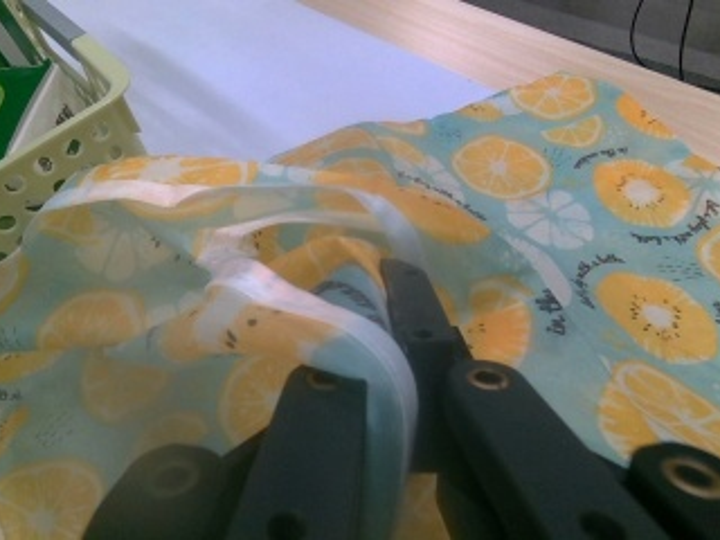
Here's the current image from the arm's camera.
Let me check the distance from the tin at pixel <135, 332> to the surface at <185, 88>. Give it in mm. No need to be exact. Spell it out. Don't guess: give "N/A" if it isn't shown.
N/A
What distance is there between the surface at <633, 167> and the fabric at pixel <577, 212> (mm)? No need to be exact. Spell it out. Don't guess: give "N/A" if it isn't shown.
forty-seven millimetres
